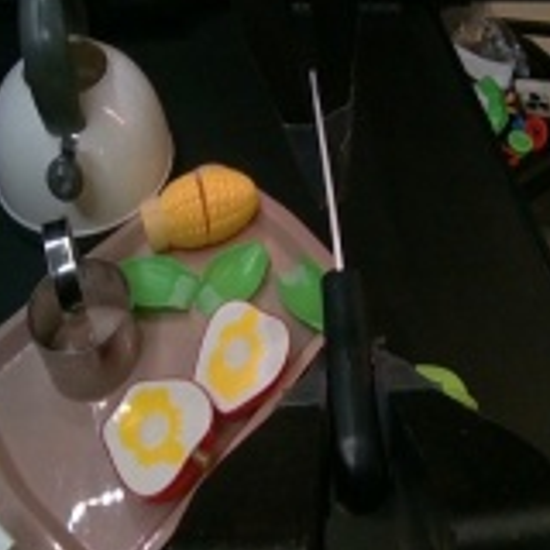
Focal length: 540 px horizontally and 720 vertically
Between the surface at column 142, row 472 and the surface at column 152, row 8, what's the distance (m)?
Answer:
Approximately 0.343 m.
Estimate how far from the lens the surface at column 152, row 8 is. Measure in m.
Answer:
Roughly 0.498 m from the viewpoint.
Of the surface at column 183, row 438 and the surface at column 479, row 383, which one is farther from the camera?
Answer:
The surface at column 479, row 383 is the more distant one.
